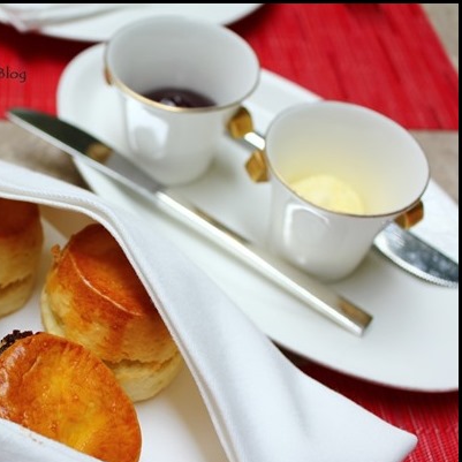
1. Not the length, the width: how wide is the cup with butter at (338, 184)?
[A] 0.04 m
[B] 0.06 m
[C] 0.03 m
B
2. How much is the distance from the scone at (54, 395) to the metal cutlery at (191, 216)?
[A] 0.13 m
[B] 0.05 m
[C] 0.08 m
A
